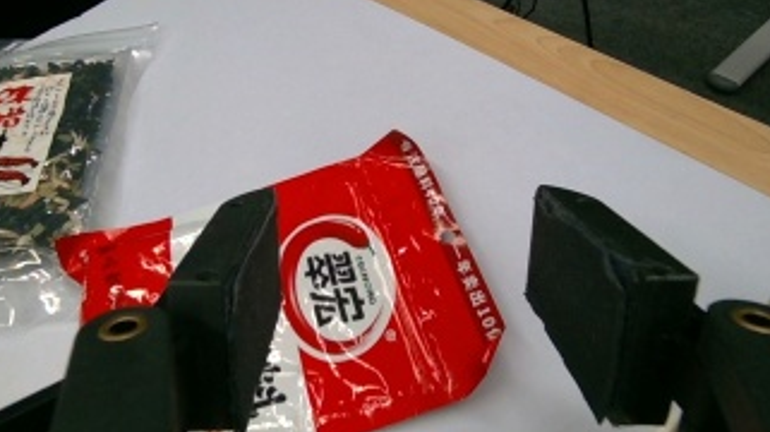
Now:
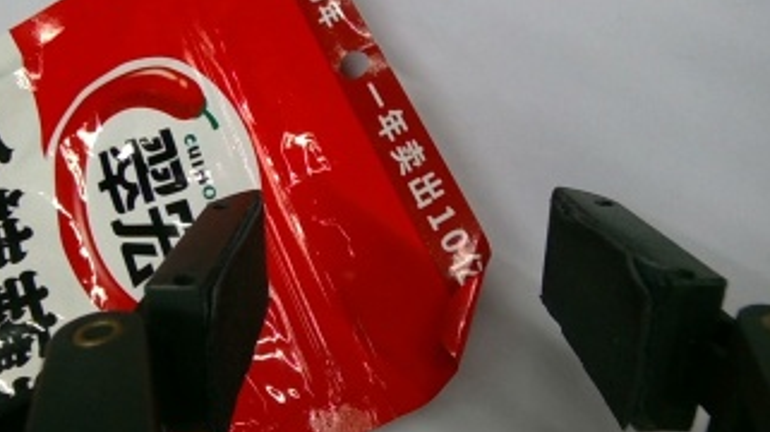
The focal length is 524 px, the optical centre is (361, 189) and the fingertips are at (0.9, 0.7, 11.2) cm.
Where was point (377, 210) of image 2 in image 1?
[453, 306]
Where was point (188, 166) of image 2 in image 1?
[357, 271]
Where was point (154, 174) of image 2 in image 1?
[338, 272]
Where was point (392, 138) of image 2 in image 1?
[463, 273]
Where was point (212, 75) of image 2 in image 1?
[372, 228]
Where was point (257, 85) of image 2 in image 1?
[396, 237]
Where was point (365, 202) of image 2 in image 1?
[447, 302]
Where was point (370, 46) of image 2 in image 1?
[456, 229]
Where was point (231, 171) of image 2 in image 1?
[380, 277]
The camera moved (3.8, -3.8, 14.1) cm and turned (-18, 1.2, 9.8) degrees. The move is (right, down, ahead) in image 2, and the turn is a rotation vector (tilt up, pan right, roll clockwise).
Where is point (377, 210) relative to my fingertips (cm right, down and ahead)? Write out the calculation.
Match in image 1: (453, 306)
Lens distortion: small
Corrected for the turn = (453, 306) rotated by (18, -1.2, -9.8) degrees = (445, 124)
Parallax in y = 124 − 210 = -86 px
Pixels from centre = 124 − 189 = -65 px
Depth = (focal length × move down − pixels from centre × move ahead) ÷ parallax = (524 × (-3.8) − (-65) × 14.1) ÷ (-86) = (-1991.2 − (-916.5)) ÷ (-86) = -1074.7 ÷ (-86) = 12.5 cm
Right of the camera = (x − centre x) × depth ÷ focal length = (377 − 361) × 12.5 ÷ 524 = 0.4 cm
Down from the camera = (y − centre y) × depth ÷ focal length = (210 − 189) × 12.5 ÷ 524 = 0.5 cm
From the fingertips = (right, down, depth) − fingertips = (0.4, 0.5, 12.5) − (0.9, 0.7, 11.2) = (-0.5, -0.2, 1.3) cm
Between the fingers? maybe
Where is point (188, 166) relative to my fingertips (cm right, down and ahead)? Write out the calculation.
Match in image 1: (357, 271)
Lens distortion: small
Corrected for the turn = (357, 271) rotated by (18, -1.2, -9.8) degrees = (346, 106)
Parallax in x = 346 − 188 = 158 px
Pixels from centre = 346 − 361 = -15 px
Depth = (focal length × move right − pixels from centre × move ahead) ÷ parallax = (524 × 3.8 − (-15) × 14.1) ÷ 158 = (1991.2 − (-211.5)) ÷ 158 = 2202.7 ÷ 158 = 13.9 cm
Right of the camera = (x − centre x) × depth ÷ focal length = (188 − 361) × 13.9 ÷ 524 = -4.6 cm
Down from the camera = (y − centre y) × depth ÷ focal length = (166 − 189) × 13.9 ÷ 524 = -0.6 cm
From the fingertips = (right, down, depth) − fingertips = (-4.6, -0.6, 13.9) − (0.9, 0.7, 11.2) = (-5.5, -1.3, 2.7) cm
Between the fingers? no
